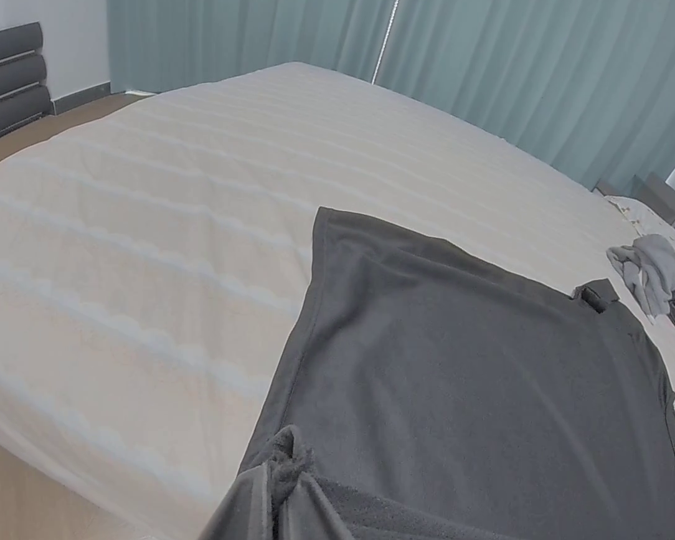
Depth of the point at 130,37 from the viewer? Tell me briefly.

It's 152.8 centimeters away.

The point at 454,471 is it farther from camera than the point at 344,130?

No

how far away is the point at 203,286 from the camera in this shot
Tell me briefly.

24.7 centimeters from the camera.

